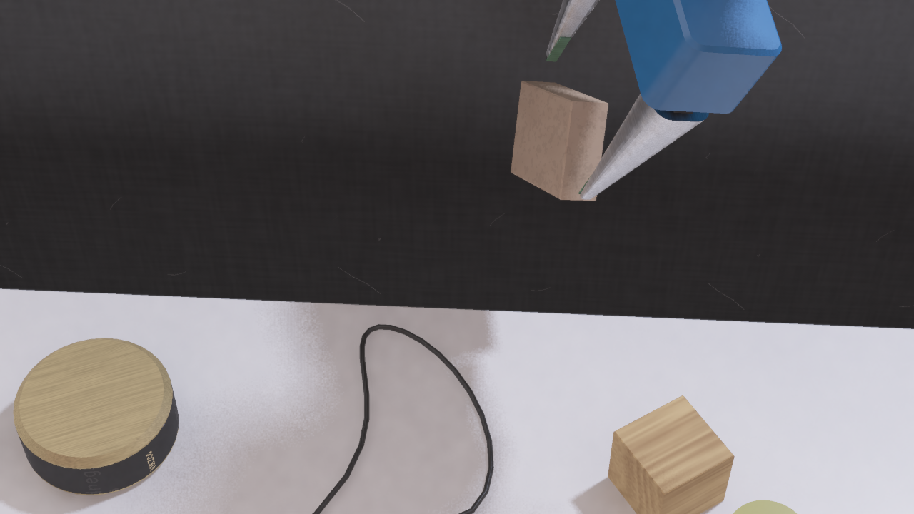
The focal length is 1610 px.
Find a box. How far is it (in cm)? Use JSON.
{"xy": [558, 138], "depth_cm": 85.9}
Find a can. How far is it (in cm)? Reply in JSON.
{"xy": [96, 416], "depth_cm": 85.5}
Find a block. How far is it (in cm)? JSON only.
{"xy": [670, 462], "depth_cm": 82.5}
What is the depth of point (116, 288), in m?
1.14
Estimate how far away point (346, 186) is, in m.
1.04
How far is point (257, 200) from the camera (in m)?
1.05
